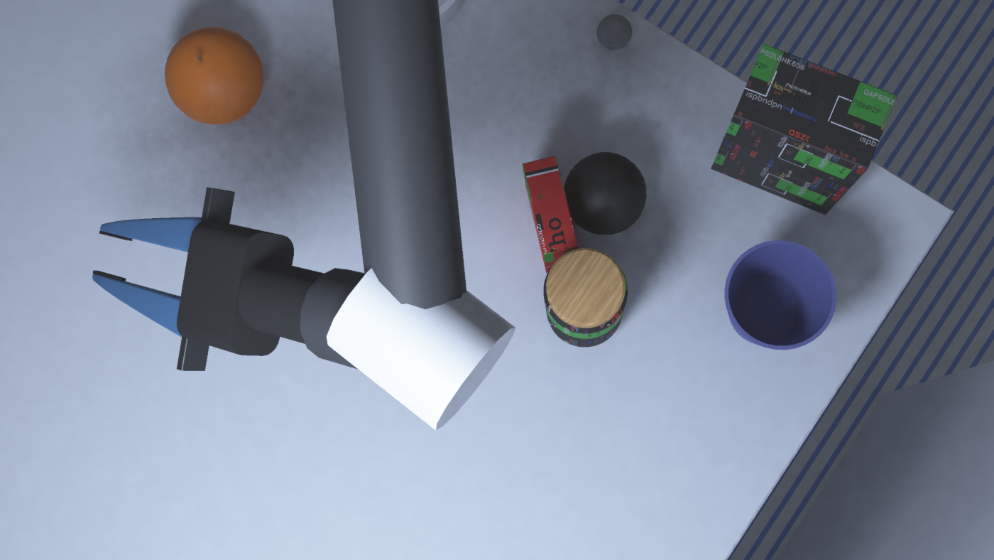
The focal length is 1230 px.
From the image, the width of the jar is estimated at 5.9 cm.
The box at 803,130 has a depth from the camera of 87.2 cm.
